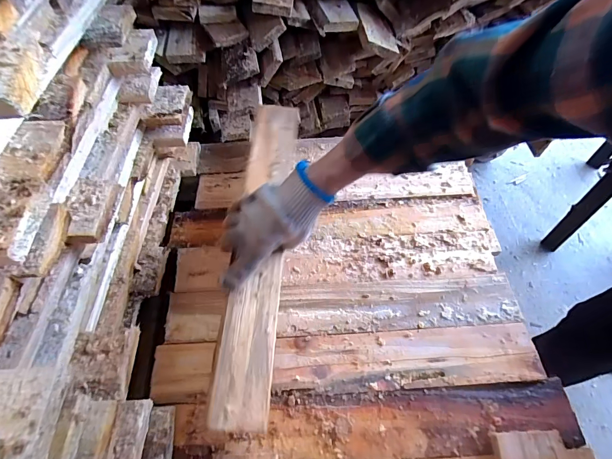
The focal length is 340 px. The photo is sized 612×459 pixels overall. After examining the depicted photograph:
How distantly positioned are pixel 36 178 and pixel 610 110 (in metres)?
0.44

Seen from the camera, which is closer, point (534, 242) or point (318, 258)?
point (318, 258)

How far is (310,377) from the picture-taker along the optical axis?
0.43 meters

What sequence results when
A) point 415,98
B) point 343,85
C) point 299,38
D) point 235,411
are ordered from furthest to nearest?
point 343,85 → point 299,38 → point 235,411 → point 415,98

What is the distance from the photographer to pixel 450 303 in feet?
1.55

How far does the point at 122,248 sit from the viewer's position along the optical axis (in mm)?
456

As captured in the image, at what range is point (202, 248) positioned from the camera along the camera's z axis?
20.44 inches

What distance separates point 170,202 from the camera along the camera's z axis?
0.55 m

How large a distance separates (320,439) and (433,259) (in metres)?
0.29

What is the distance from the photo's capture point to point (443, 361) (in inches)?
17.12

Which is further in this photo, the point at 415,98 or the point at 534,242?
the point at 534,242

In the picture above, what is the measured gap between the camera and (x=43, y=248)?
29.2 cm

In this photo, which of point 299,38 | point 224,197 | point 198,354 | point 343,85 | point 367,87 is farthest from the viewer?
point 367,87

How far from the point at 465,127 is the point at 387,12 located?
0.52 meters

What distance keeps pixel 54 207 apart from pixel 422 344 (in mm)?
446

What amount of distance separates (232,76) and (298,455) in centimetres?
62.3

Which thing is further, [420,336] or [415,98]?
[420,336]

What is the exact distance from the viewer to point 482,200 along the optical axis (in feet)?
4.04

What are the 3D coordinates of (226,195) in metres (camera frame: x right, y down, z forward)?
(-0.137, -0.059, 0.575)

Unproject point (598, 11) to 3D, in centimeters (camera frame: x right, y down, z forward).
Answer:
(18.9, -14.1, 21.7)

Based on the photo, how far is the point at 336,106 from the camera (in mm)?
895

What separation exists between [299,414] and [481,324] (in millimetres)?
271

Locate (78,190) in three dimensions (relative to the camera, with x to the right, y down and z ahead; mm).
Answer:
(-248, -42, 365)
